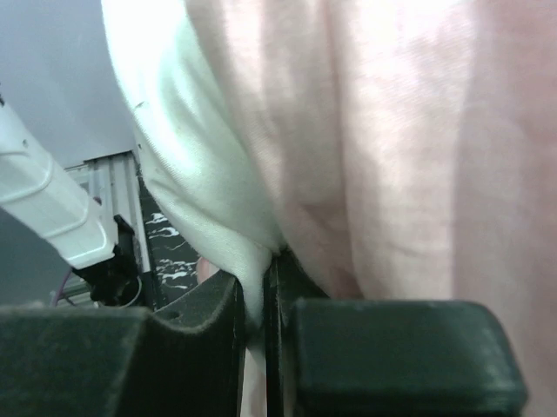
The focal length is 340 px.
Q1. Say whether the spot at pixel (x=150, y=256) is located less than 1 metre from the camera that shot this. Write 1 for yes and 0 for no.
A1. 1

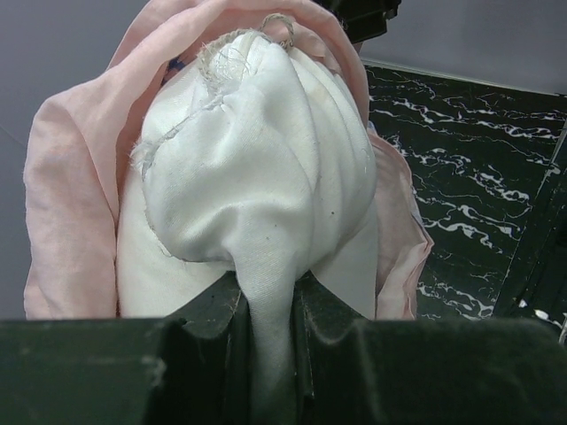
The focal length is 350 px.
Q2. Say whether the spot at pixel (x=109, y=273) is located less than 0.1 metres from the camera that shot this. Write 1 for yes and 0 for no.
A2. 0

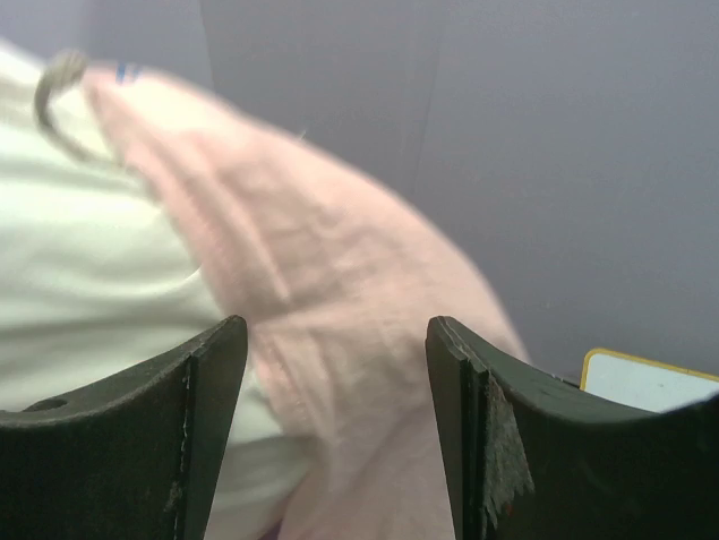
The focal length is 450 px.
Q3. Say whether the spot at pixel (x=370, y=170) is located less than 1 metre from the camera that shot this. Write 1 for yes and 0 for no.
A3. 1

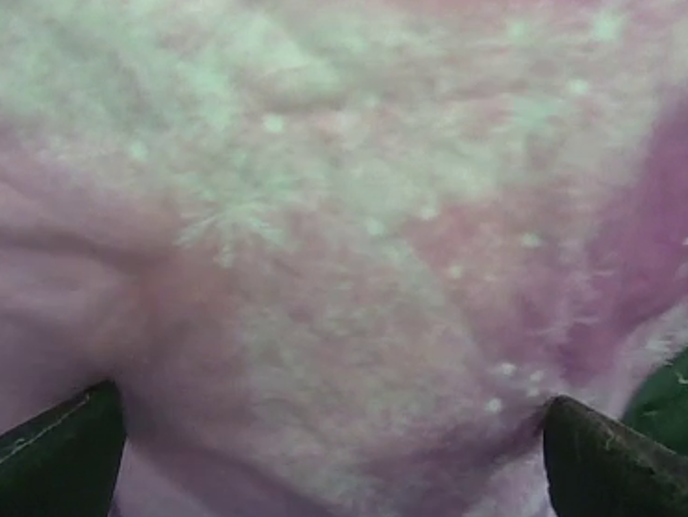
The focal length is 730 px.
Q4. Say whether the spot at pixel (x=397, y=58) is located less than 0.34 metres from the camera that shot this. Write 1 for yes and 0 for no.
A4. 1

